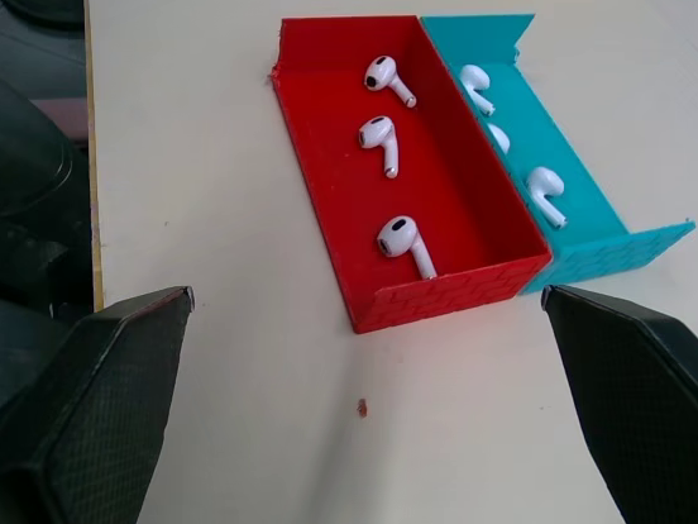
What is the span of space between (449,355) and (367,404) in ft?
0.137

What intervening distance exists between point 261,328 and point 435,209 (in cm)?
10.4

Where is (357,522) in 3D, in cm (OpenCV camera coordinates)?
(0.3, 9.2, 17.6)

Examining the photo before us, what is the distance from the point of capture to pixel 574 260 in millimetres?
212

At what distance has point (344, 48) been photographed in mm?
268

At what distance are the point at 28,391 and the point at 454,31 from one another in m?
0.285

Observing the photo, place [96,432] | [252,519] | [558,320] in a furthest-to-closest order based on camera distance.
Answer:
[252,519] → [558,320] → [96,432]

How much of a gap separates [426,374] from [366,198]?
89 millimetres

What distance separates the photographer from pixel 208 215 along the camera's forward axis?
22.9 centimetres

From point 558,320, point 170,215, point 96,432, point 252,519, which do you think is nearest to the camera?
point 96,432

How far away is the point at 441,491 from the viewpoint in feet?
0.604

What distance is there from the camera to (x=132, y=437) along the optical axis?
2.77 inches

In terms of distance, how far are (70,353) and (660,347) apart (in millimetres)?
81

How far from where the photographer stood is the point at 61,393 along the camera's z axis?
0.196ft

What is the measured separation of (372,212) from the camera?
0.240 meters

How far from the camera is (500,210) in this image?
231 mm

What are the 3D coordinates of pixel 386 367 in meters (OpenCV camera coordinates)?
(0.015, 0.043, 0.206)

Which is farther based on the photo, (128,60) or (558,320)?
(128,60)

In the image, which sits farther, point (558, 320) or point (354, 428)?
point (354, 428)

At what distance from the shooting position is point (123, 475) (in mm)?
67

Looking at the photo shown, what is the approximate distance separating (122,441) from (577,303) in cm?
7.8

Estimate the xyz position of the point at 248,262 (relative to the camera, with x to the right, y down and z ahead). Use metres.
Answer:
(-0.044, 0.000, 0.220)

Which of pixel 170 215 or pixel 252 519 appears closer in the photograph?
pixel 252 519
